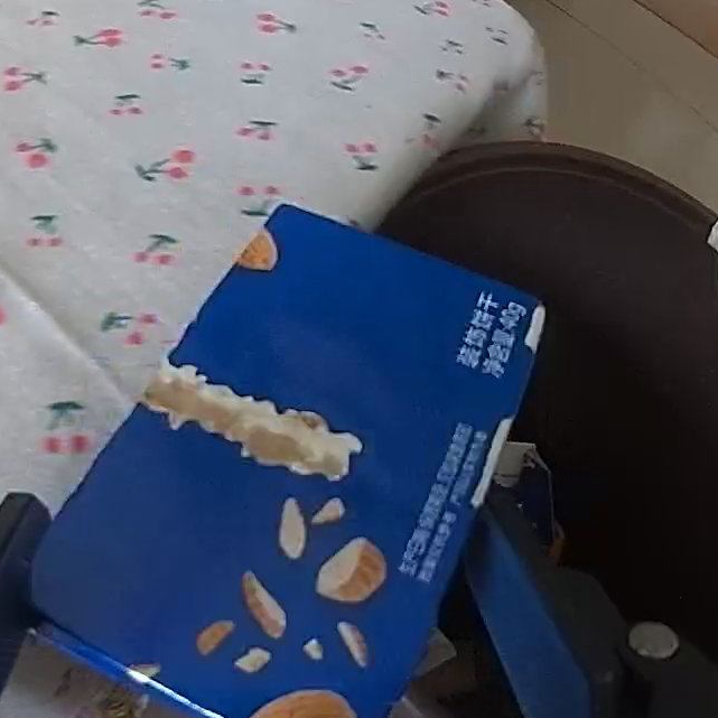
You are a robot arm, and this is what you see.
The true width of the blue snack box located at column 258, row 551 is 55 millimeters.
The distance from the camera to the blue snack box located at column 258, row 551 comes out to 97 millimeters.
